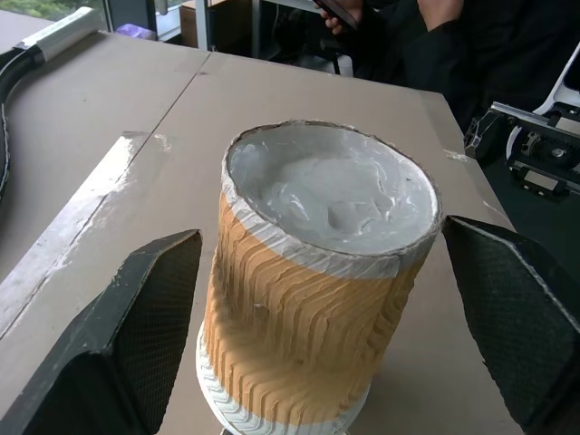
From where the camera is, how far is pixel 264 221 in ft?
0.244

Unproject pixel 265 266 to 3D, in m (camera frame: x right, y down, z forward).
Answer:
(-0.006, 0.011, 0.081)

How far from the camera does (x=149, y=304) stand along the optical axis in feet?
0.220

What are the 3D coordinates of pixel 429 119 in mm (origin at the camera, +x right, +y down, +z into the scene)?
(205, -150, 531)

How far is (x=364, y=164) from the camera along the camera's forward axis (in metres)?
0.103

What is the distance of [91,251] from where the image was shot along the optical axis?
0.259 m

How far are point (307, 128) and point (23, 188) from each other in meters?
0.298

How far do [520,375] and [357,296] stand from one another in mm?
34

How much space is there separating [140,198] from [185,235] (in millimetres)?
239

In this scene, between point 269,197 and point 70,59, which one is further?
point 70,59

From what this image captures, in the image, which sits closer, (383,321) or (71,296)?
(383,321)

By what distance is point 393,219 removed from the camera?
0.278 feet

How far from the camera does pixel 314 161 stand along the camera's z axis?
10.0 centimetres

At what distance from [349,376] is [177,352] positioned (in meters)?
0.047

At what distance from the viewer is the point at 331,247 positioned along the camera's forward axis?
0.073 meters

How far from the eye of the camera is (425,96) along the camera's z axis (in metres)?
0.607

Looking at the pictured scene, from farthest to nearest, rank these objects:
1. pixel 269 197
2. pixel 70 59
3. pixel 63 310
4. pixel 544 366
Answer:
pixel 70 59 > pixel 63 310 > pixel 269 197 > pixel 544 366

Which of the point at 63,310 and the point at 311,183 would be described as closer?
the point at 311,183

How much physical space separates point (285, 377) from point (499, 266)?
59mm

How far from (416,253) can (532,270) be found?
2.2 cm

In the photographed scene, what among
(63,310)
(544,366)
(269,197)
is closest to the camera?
(544,366)

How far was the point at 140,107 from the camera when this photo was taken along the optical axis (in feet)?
1.363

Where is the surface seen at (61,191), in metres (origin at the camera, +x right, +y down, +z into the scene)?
(-0.194, -0.024, 0.300)
